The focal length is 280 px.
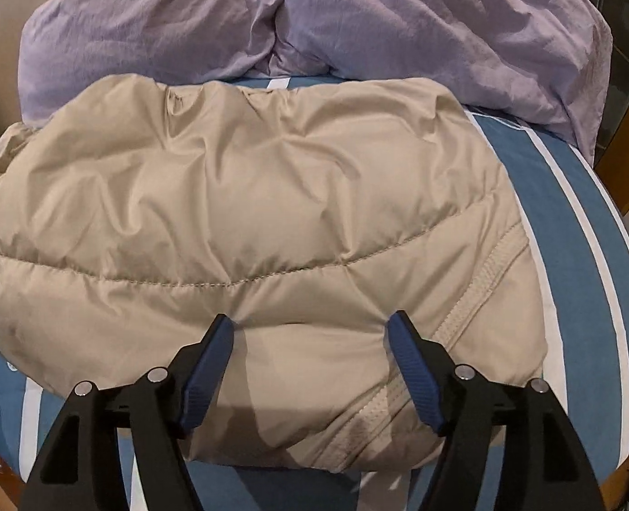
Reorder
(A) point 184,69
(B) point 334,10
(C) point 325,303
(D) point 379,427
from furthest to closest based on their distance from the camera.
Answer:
(A) point 184,69, (B) point 334,10, (C) point 325,303, (D) point 379,427

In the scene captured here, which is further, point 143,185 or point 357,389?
point 143,185

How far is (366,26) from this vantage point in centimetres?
25.3

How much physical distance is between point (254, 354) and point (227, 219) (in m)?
0.061

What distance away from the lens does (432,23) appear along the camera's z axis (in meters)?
0.229

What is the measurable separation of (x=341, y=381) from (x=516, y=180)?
277mm

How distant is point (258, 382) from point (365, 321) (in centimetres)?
5.2

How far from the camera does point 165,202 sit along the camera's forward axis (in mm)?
120

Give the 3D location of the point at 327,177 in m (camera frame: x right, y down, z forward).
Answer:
(0.006, -0.038, 0.132)

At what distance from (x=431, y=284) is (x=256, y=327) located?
81 mm

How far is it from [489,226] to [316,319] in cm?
9.9

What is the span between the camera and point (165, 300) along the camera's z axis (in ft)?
0.385

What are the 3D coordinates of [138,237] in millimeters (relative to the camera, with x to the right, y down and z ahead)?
(-85, -8, 117)

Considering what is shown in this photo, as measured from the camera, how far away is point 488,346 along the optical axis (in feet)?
0.339

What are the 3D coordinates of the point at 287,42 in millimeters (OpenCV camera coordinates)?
(-37, -302, 311)

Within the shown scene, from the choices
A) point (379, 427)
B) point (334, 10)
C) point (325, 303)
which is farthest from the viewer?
point (334, 10)

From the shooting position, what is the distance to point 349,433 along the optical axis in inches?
3.74

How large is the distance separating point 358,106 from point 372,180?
2.48 inches

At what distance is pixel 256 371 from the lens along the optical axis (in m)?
0.107

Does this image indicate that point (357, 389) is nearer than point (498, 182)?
Yes

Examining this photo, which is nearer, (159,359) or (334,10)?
(159,359)

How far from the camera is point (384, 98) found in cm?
15.2

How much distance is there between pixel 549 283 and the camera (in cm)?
17.1
